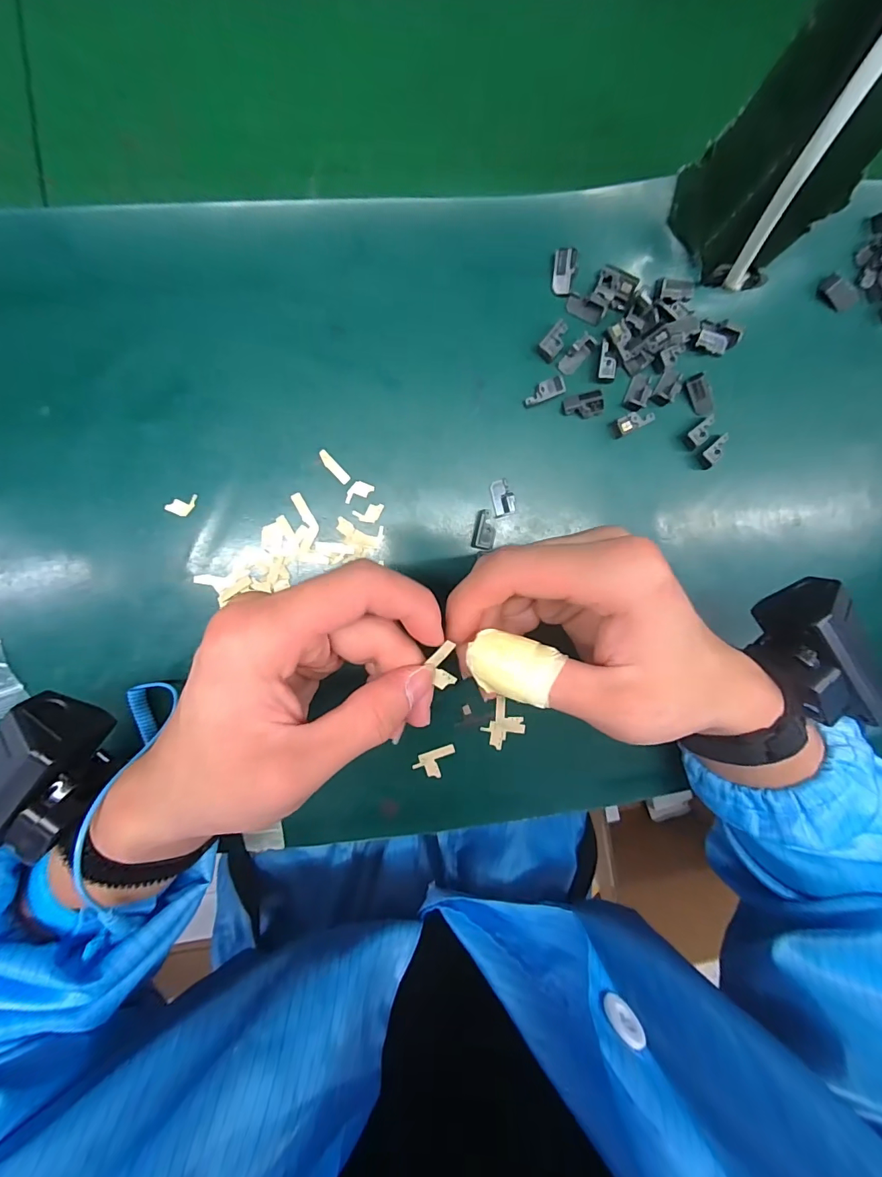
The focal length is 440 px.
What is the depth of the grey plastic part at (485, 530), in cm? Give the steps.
Opposite edges: (487, 510), (479, 551)
Actual size ≈ 2.5 cm
Size in the image = √((487 − 479)² + (551 − 510)²) = 42 px
Distance from the camera = focal length × actual size ÷ size in the image = 440 × 2.5 ÷ 42 = 26.2 cm
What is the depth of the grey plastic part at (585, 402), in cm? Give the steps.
Opposite edges: (561, 411), (604, 400)
Actual size ≈ 2.6 cm
Size in the image = √((604 − 561)² + (411 − 400)²) = 44 px
Distance from the camera = focal length × actual size ÷ size in the image = 440 × 2.6 ÷ 44 = 26.0 cm
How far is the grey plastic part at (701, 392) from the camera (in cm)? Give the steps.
Opposite edges: (693, 375), (707, 417)
Actual size ≈ 2.6 cm
Size in the image = √((707 − 693)² + (417 − 375)²) = 44 px
Distance from the camera = focal length × actual size ÷ size in the image = 440 × 2.6 ÷ 44 = 26.0 cm
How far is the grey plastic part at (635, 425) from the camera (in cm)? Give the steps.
Opposite edges: (612, 432), (653, 411)
Actual size ≈ 2.6 cm
Size in the image = √((653 − 612)² + (432 − 411)²) = 46 px
Distance from the camera = focal length × actual size ÷ size in the image = 440 × 2.6 ÷ 46 = 24.9 cm
